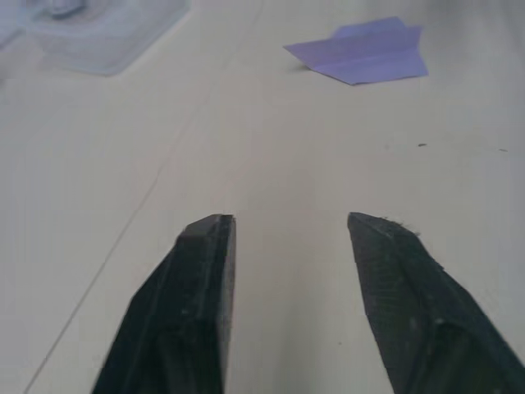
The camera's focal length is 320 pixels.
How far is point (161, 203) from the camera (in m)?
0.271
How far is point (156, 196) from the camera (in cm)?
27.7
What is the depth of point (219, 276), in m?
0.064
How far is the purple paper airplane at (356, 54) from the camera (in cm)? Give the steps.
Actual size ≈ 12.4 cm
Opposite edges: (302, 63), (419, 44)
Size in the image = √((419 - 302)² + (63 - 44)²) = 119 px
Distance = focal length · actual size / size in the image = 320 · 12.4 / 119 = 33.3 cm
